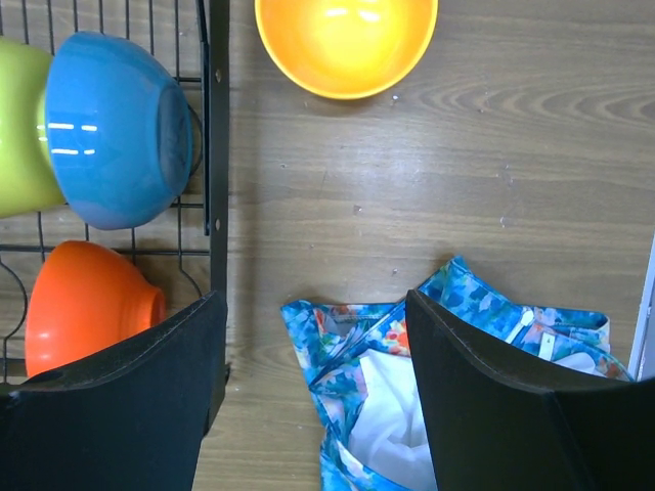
Of point column 298, row 255 and point column 491, row 413, the camera is closer to point column 491, row 413.
Point column 390, row 398 is at a depth of 11.8 in.
Along the camera's viewing axis, point column 5, row 311 is 13.1 in out.
